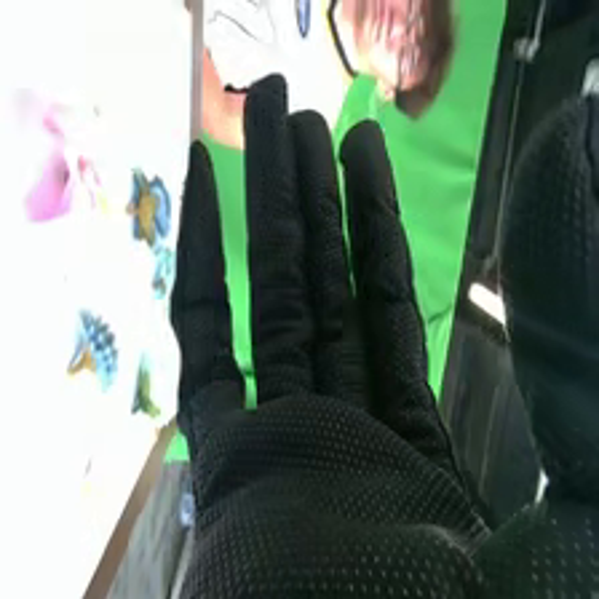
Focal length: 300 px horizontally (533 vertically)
(1) Let me know how far beyond the spot at (36, 137) the spot at (469, 421) sits along the viewing direction.
Solution: Depth difference is 249.7 cm.
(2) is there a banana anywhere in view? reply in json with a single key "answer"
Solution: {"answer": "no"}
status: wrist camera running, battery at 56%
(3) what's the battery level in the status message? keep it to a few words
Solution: 56%
(4) Please tell me the depth of the spot at (110, 562) as seen from the camera.
Solution: About 28.5 cm.
(5) camera to the spot at (517, 474) distance pls
Solution: Its depth is about 219.3 cm.
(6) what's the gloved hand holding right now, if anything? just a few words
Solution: nothing, it's empty
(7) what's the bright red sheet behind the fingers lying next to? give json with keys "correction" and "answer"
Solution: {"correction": "the sheet behind the fingers is bright green, not red", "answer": "a white surface with small colorful things on it"}
(8) For this image, determine the depth of the spot at (52, 188).
Solution: Close to 18.2 cm.
